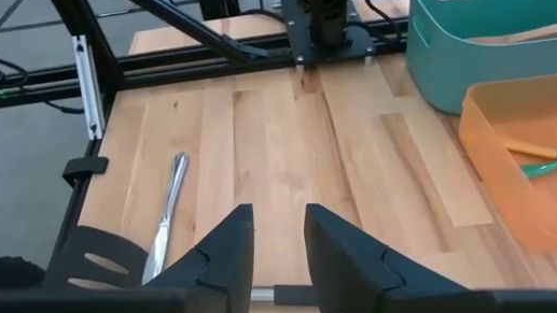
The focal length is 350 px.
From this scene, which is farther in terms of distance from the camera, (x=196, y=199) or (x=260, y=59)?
(x=260, y=59)

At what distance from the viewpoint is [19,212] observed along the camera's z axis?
55.43 inches

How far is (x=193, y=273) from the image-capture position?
0.062 m

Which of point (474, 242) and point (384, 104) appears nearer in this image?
point (474, 242)

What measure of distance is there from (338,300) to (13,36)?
3251 mm

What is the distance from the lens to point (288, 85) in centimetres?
54.4

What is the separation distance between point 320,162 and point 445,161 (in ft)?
0.483

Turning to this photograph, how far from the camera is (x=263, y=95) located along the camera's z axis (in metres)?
0.534

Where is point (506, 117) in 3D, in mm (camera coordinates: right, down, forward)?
(284, -48, 457)

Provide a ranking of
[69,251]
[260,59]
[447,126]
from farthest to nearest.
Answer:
[260,59] → [447,126] → [69,251]

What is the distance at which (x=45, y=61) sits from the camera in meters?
2.195

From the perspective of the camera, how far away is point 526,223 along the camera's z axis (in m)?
0.346

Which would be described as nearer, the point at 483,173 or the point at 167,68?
the point at 483,173

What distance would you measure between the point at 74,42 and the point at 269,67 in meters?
0.296

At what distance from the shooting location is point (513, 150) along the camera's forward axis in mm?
430

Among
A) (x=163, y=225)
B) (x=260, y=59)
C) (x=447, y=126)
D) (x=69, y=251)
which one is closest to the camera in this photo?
(x=69, y=251)

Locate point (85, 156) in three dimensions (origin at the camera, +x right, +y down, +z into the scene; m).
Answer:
(-0.273, 0.000, 0.471)

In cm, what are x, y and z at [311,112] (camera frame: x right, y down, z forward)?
(4.6, -6.3, 50.2)

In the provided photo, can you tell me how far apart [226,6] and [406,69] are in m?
0.646

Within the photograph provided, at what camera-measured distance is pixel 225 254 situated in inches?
2.75

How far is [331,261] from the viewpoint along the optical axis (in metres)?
0.082

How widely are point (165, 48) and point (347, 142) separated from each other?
386 millimetres

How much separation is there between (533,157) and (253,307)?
1.185ft
